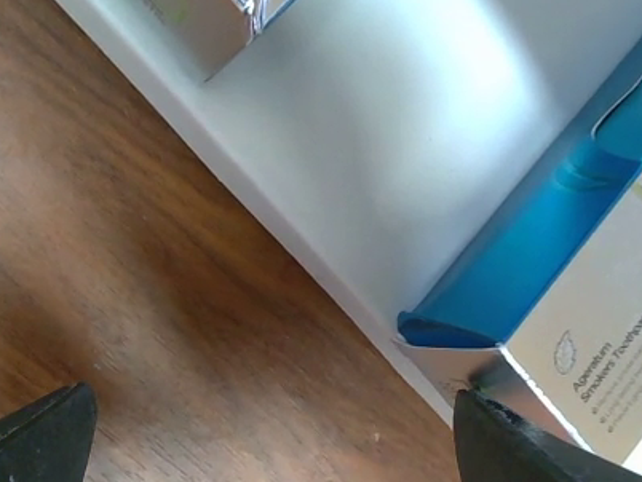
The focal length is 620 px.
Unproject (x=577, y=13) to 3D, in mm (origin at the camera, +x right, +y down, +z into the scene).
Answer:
(70, -62, 178)

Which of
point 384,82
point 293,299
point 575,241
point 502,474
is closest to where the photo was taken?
point 502,474

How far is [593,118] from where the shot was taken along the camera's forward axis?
0.550 ft

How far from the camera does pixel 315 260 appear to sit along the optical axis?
15.7 centimetres

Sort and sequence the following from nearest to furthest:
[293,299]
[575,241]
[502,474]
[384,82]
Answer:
[502,474] → [575,241] → [384,82] → [293,299]

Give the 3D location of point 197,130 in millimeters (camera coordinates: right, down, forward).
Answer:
(-28, -25, 144)

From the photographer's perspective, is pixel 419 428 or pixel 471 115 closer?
pixel 471 115

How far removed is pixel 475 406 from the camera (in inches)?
5.14

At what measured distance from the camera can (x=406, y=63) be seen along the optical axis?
0.520ft

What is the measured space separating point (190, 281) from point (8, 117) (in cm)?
5.9

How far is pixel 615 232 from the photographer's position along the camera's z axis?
0.447 ft

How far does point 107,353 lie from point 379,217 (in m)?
0.079

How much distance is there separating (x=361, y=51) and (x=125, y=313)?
3.49 inches

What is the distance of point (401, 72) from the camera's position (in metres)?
0.158

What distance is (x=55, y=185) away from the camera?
0.154 metres

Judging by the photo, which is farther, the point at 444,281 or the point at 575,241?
the point at 444,281

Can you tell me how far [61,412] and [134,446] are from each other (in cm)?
4.4

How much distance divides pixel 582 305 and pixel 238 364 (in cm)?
9.1

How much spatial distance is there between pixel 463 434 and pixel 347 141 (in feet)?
0.243

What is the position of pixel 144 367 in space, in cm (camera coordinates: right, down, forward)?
(-4.7, 3.4, 16.3)

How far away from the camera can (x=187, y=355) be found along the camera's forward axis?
0.550ft

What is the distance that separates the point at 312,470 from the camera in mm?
183

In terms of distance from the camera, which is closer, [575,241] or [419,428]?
[575,241]
